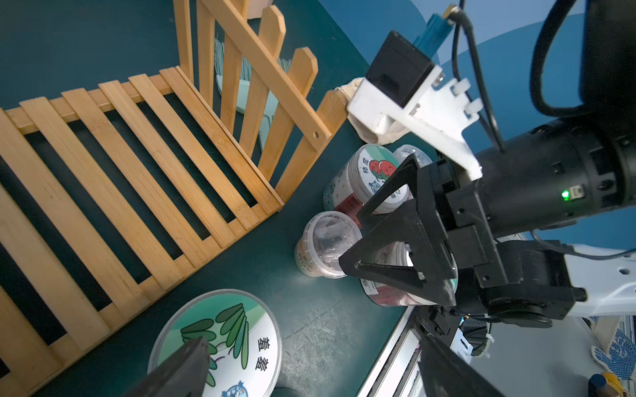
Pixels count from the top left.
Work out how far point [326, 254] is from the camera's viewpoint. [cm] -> It's about 23.4cm away.
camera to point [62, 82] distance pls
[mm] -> Its depth is about 233mm.
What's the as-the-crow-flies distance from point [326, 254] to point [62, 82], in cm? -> Straight line: 32.4cm.
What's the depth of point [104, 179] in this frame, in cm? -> I'd estimate 20.6cm.
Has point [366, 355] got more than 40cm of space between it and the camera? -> No
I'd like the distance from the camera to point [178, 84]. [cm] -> Its depth is about 26.6cm.
